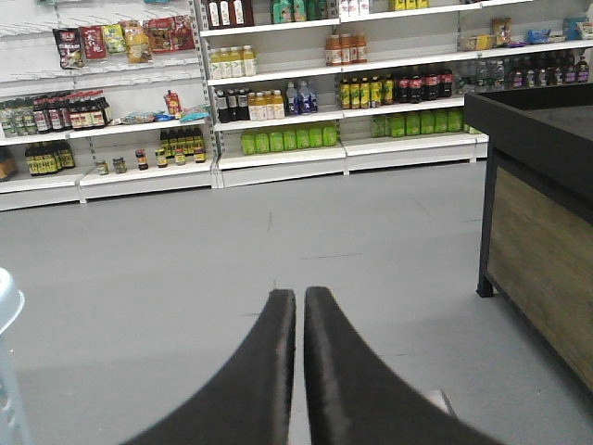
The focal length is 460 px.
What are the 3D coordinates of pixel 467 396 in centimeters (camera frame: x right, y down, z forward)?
(49.6, 53.9, 132.1)

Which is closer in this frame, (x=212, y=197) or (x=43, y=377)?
(x=43, y=377)

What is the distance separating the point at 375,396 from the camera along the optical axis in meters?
0.071

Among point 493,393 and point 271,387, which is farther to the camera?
point 493,393

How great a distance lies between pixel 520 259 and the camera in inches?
56.57

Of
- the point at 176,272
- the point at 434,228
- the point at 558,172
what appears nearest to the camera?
the point at 558,172

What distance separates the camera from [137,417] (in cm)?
136.3

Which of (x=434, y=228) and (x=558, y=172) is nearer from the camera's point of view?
(x=558, y=172)

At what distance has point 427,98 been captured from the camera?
10.743ft

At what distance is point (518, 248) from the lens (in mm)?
1436

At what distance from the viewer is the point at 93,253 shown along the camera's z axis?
244.6 cm

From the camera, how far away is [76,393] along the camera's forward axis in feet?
4.864

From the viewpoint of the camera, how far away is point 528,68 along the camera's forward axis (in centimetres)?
319.9

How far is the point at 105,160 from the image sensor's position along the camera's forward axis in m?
3.445

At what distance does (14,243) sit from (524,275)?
2655mm

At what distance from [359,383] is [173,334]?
1.769 metres

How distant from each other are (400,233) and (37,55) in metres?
2.789

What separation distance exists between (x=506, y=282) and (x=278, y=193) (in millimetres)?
1733

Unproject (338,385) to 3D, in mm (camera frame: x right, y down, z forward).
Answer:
(7, 29, 74)

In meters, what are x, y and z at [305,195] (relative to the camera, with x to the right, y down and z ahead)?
(0.074, -0.083, 2.979)

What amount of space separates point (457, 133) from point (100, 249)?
2.537 m

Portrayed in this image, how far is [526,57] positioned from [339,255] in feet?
7.174

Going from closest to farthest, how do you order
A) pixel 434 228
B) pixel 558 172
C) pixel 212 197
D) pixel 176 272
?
pixel 558 172, pixel 176 272, pixel 434 228, pixel 212 197
